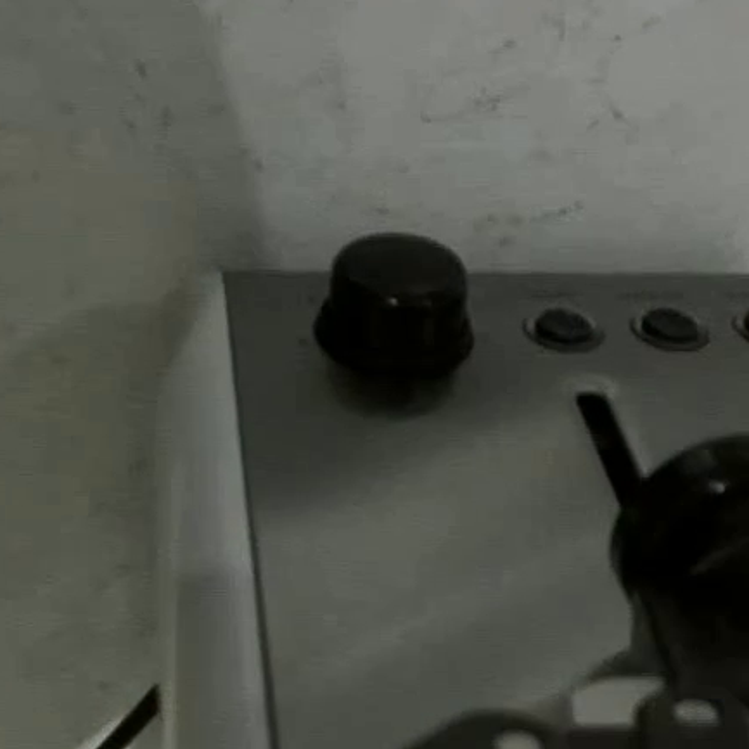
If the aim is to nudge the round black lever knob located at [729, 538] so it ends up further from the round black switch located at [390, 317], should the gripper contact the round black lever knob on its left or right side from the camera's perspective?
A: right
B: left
B
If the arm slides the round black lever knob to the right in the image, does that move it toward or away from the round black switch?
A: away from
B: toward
A
